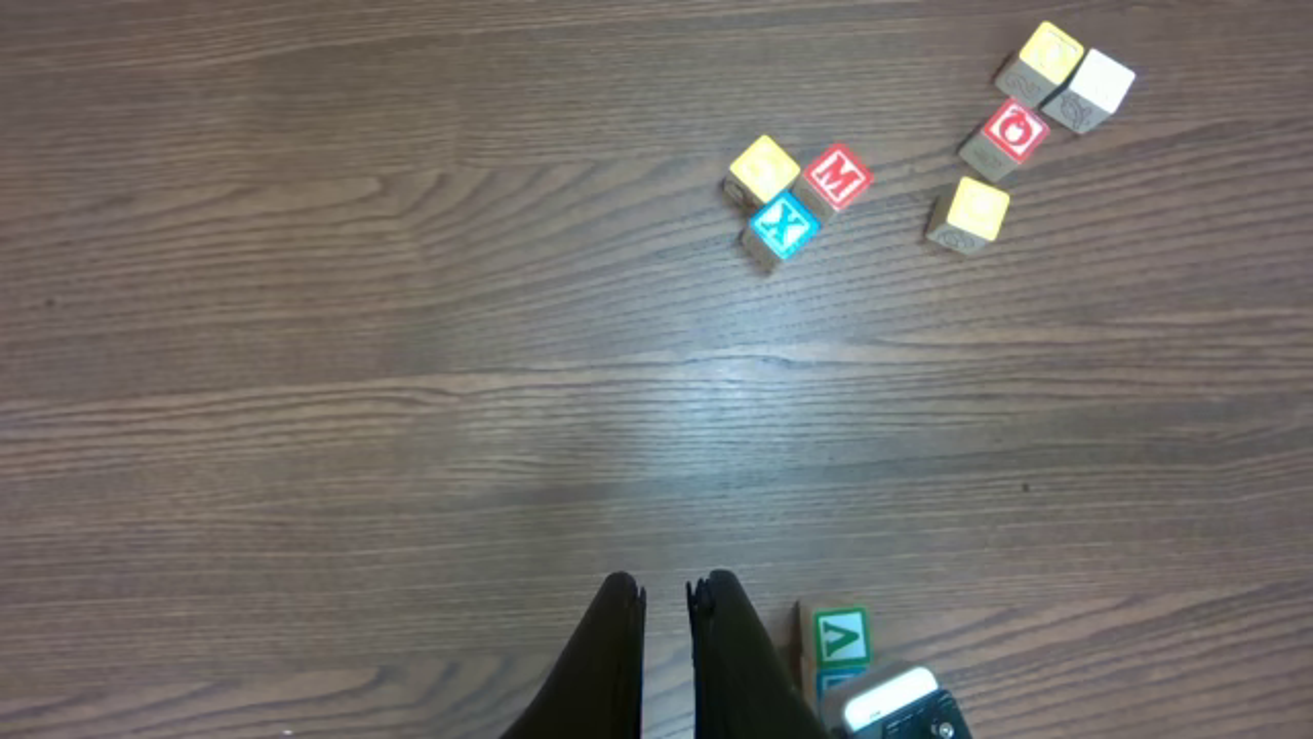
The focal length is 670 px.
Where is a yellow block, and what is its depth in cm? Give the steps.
Pixel: (1051, 52)
Opposite edges: (1031, 37), (1073, 69)
Size in the image = sqrt((1073 - 1031)**2 + (69 - 37)**2) = 53 px
Actual size ~ 3.1 cm
Distance = focal length * actual size / size in the image = 670 * 3.1 / 53 = 39.2 cm
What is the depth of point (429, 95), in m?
0.41
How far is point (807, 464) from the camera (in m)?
0.39
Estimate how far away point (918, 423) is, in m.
0.39
